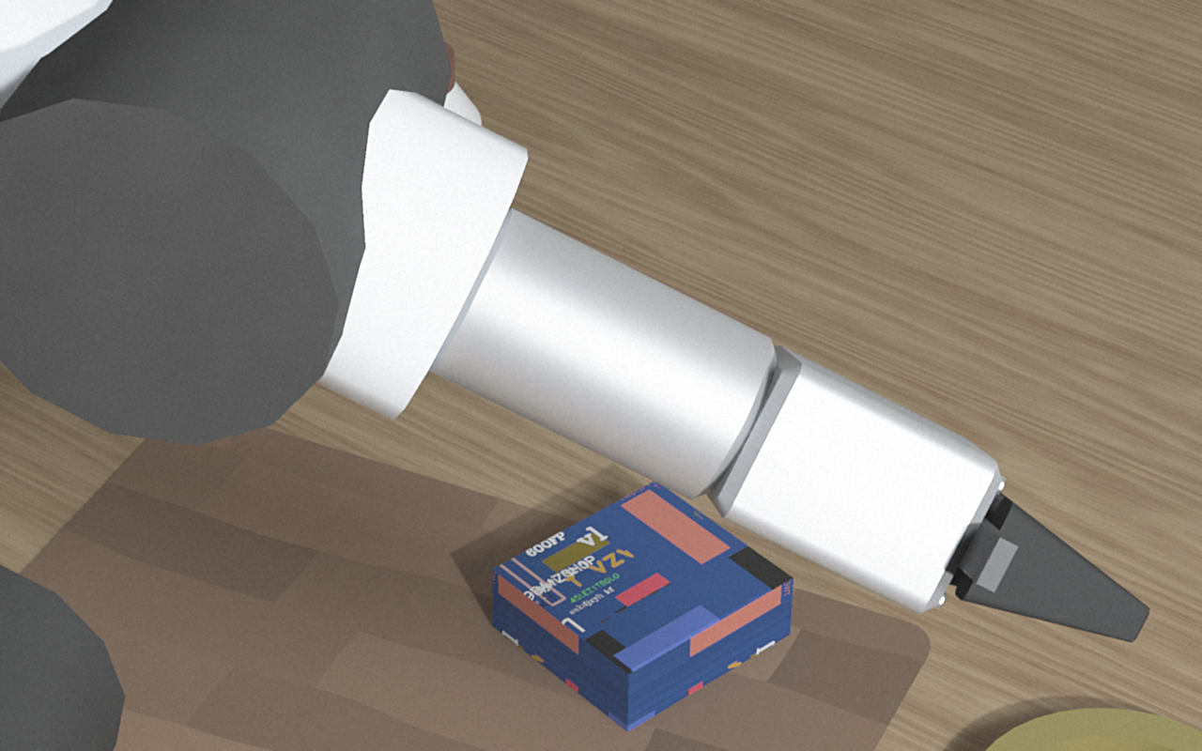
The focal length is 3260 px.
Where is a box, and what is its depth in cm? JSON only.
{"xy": [641, 604], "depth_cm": 115.8}
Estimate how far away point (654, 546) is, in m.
1.183
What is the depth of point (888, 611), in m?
1.202
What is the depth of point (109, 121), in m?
0.737
